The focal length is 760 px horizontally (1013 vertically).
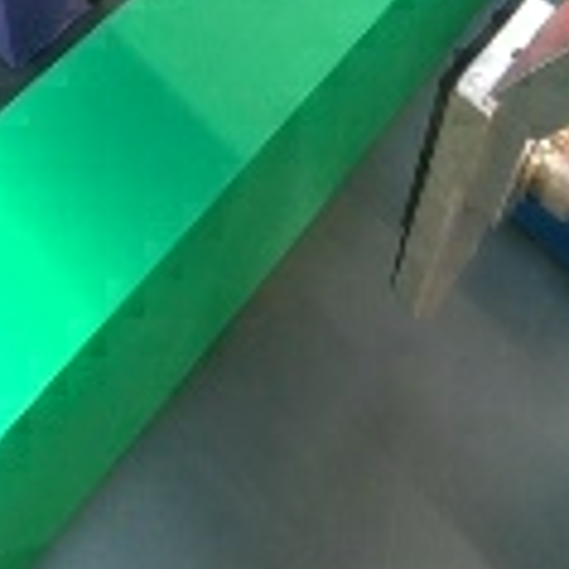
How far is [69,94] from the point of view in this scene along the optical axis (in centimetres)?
13.0

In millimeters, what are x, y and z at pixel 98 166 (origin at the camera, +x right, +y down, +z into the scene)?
(-31, -15, 124)

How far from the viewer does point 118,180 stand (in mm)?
123

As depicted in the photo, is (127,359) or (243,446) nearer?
(127,359)

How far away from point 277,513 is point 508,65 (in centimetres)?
7.1

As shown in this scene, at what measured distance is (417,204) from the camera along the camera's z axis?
13.6cm

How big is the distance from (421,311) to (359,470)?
0.03 meters

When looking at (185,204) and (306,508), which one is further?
(306,508)

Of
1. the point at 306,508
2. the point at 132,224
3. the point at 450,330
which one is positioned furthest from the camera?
the point at 450,330

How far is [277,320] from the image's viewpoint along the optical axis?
0.16 meters

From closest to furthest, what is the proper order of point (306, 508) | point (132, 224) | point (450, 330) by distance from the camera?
point (132, 224)
point (306, 508)
point (450, 330)

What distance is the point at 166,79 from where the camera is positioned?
5.27 inches

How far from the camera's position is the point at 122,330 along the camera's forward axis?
11.8 cm

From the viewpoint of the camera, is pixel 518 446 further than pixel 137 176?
Yes

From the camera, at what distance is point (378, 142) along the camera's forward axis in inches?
7.19

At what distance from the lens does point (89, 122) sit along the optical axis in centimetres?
12.7

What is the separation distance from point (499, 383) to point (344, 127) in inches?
1.97

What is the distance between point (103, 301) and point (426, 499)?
0.07 meters

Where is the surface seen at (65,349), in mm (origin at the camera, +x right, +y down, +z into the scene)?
(-32, 7, 109)

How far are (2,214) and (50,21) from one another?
0.257 ft

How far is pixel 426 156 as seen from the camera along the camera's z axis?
13.1 cm

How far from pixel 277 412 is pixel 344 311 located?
0.077 feet

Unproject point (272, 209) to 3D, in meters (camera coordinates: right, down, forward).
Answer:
(-0.003, -0.011, 0.147)
